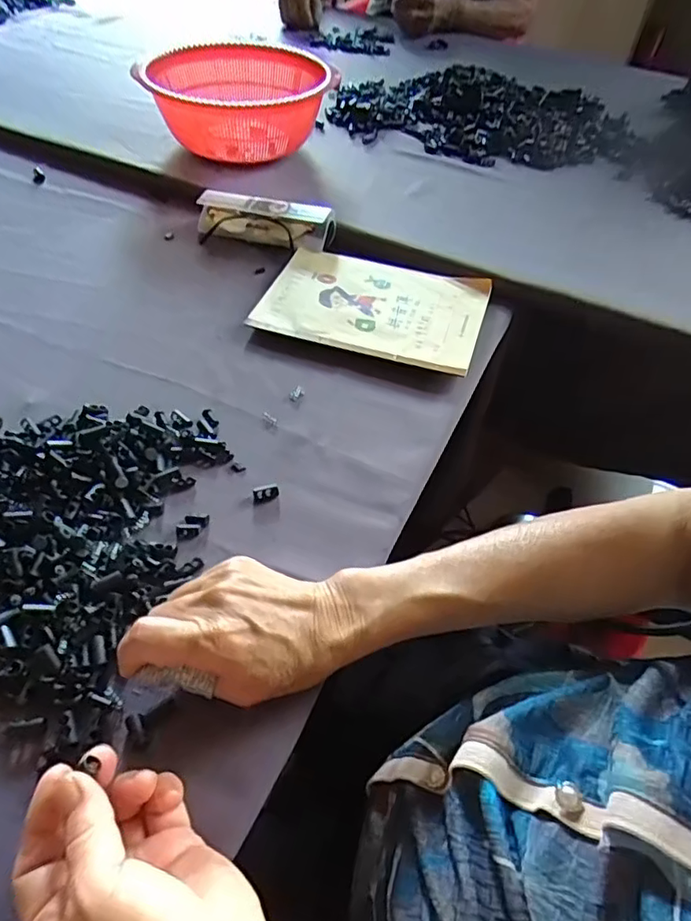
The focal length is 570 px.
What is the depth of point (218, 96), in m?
0.674
